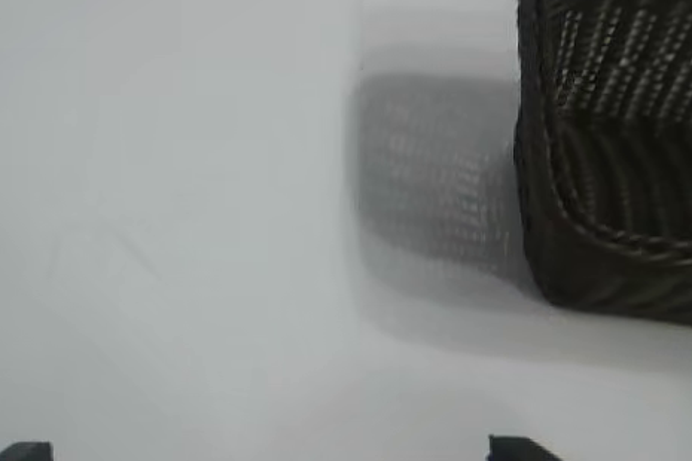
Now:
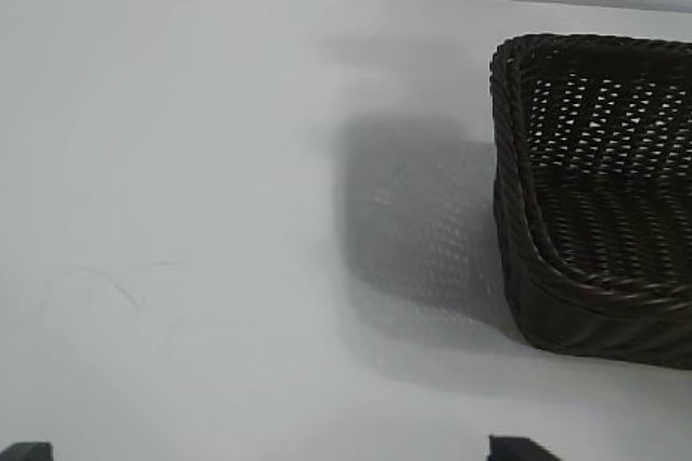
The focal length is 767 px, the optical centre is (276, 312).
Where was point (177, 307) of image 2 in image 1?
[181, 259]
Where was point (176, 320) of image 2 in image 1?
[179, 273]
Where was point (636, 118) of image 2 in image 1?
[670, 54]
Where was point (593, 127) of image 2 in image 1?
[623, 64]
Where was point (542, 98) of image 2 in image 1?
[571, 32]
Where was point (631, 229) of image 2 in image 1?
[659, 177]
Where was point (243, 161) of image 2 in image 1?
[250, 100]
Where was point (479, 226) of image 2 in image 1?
[498, 173]
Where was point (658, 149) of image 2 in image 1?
[691, 89]
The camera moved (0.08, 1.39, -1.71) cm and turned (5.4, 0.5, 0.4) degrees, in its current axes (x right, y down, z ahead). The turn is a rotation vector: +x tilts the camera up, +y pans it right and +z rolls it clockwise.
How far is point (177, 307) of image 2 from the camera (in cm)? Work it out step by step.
Match in image 1: (181, 259)
Lens distortion: small
Without the rotation = (181, 259) rotated by (-5.4, -0.5, -0.4) degrees = (174, 332)
Disparity in y = 332 - 307 = 25 px
Pixels from centre = 332 - 312 = 20 px
Depth = (focal length · move down - pixels from centre · move ahead) / disparity = (767 · 1.39 - 20 · (-1.71)) / 25 = (1066.13 - (-34.2)) / 25 = 1100.33 / 25 = 44.0 cm
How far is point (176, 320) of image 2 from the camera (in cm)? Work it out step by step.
Match in image 1: (179, 273)
Lens distortion: small
Without the rotation = (179, 273) rotated by (-5.4, -0.5, -0.4) degrees = (172, 346)
Disparity in y = 346 - 320 = 26 px
Pixels from centre = 346 - 312 = 34 px
Depth = (focal length · move down - pixels from centre · move ahead) / disparity = (767 · 1.39 - 34 · (-1.71)) / 26 = (1066.13 - (-58.14)) / 26 = 1124.27 / 26 = 43.2 cm
